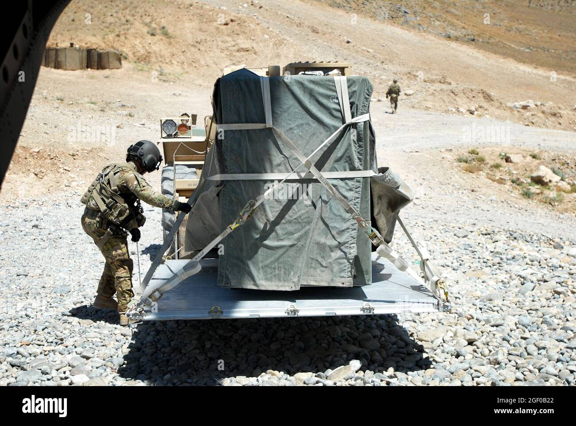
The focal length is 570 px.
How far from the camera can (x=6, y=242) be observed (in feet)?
28.9

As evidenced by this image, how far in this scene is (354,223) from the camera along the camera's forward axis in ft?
15.8

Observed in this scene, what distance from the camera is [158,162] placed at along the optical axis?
18.7ft

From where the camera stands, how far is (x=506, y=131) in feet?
70.9

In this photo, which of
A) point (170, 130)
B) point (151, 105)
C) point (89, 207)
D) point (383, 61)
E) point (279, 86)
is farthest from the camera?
point (383, 61)

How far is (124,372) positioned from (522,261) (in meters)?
6.00

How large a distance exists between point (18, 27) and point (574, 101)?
32.2 m

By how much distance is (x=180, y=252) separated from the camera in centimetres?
714

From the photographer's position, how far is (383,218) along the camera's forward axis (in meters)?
5.20

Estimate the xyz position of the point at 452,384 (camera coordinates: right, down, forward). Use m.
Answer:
(1.38, 1.43, 4.77)

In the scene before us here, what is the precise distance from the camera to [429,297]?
491cm

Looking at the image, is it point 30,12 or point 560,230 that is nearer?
point 30,12

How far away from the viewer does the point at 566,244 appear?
31.7ft

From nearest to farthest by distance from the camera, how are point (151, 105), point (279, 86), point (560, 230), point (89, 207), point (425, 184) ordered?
point (279, 86)
point (89, 207)
point (560, 230)
point (425, 184)
point (151, 105)

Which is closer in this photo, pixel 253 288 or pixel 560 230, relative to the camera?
pixel 253 288

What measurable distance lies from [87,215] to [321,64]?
2.83 m

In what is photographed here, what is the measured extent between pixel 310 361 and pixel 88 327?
7.80 feet

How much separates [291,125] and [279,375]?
212 centimetres

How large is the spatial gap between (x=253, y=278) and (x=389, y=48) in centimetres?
3293

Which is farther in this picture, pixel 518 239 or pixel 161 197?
pixel 518 239

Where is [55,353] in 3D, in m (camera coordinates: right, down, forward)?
(-2.15, 1.30, 5.25)

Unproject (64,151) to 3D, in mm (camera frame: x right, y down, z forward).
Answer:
(-5808, -1606, 14773)

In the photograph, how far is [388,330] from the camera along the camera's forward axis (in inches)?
236
